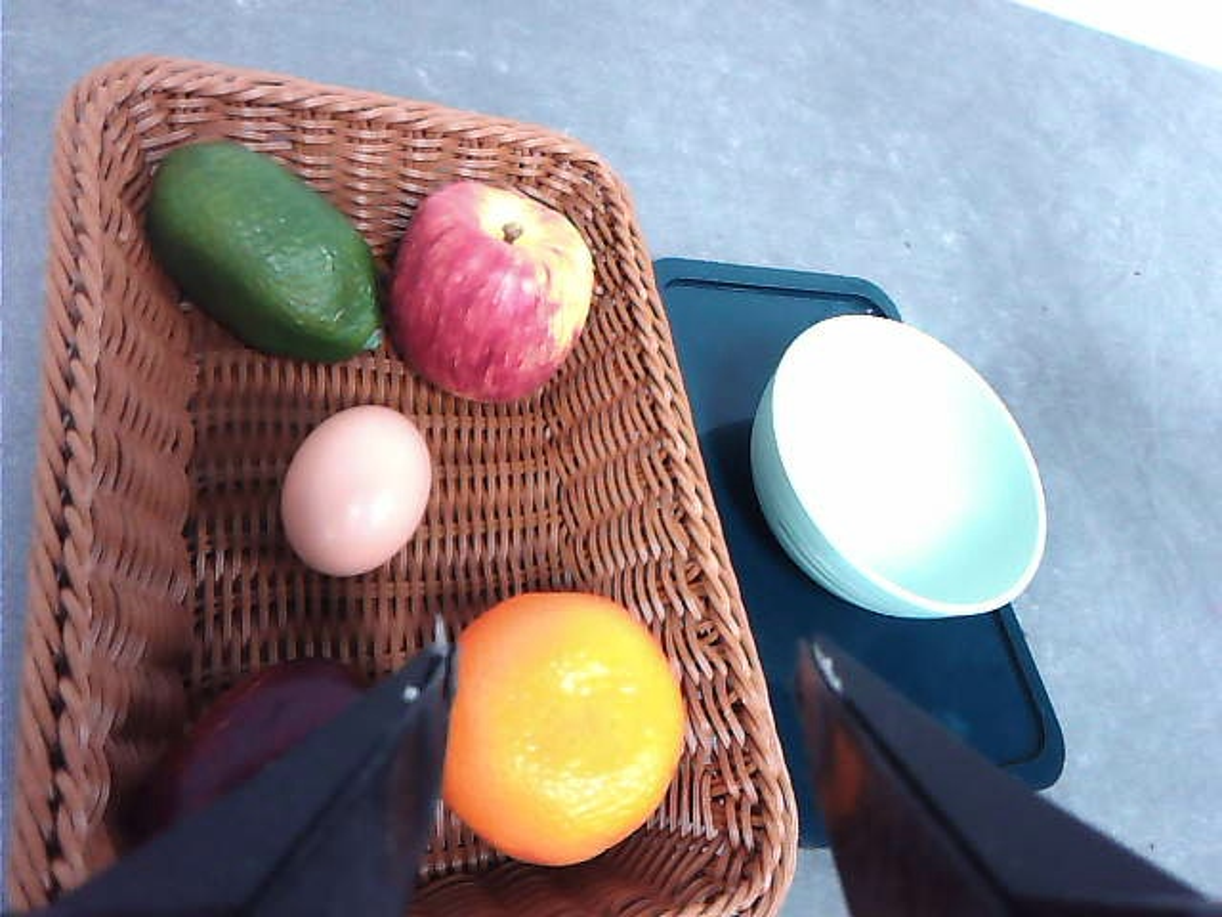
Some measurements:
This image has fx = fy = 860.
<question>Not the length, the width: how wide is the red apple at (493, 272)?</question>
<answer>It's about 2.6 in across.</answer>
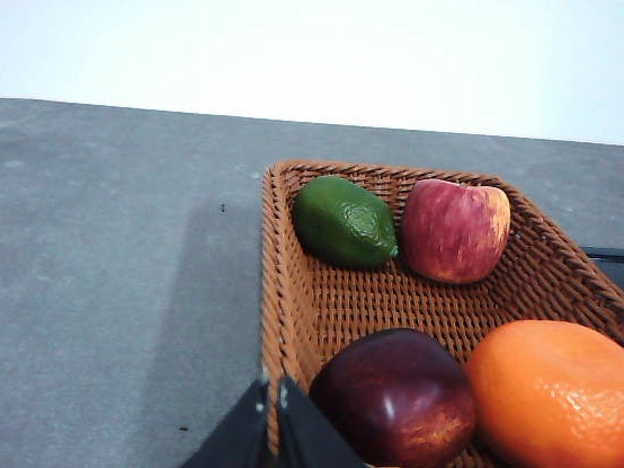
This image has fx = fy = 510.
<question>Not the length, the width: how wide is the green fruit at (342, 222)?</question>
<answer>It's about 3.2 in across.</answer>
